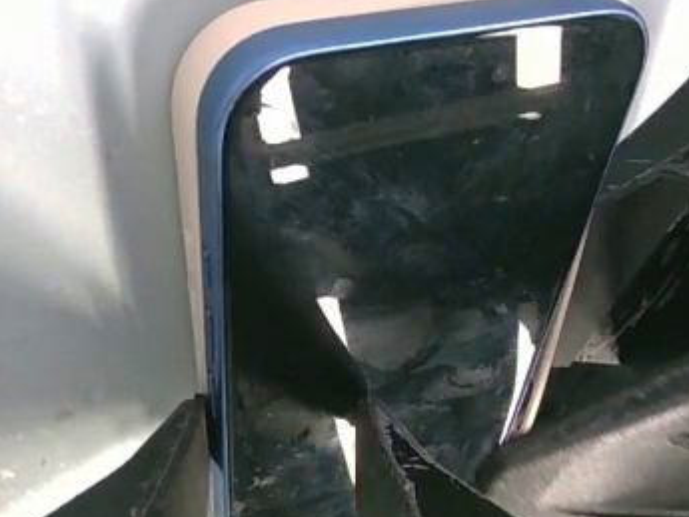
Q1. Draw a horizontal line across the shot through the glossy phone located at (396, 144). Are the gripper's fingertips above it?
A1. no

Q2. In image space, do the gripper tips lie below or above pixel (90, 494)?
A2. above

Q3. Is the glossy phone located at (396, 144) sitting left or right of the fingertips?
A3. right

